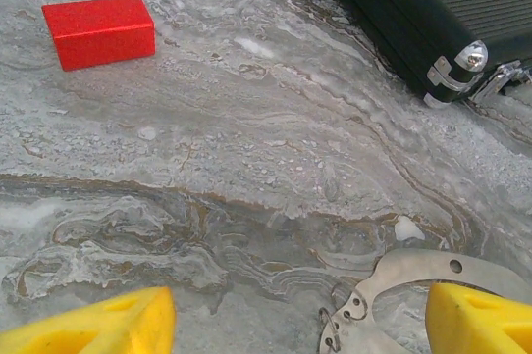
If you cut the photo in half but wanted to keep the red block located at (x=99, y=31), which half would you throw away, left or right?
right
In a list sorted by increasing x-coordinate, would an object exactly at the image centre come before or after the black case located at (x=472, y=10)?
before
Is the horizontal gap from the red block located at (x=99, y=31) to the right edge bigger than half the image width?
yes
